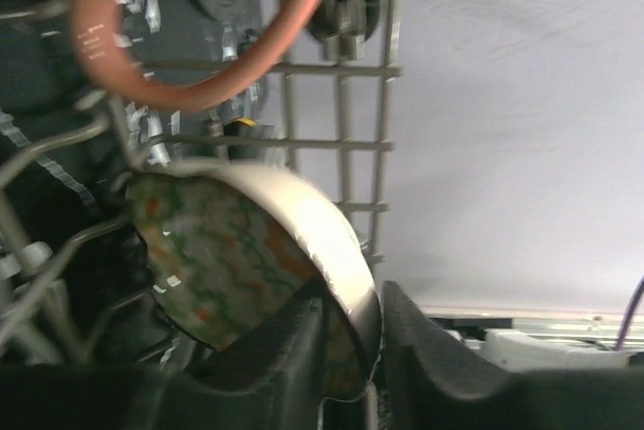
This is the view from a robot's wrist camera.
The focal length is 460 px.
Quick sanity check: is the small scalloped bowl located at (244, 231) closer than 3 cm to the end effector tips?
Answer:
No
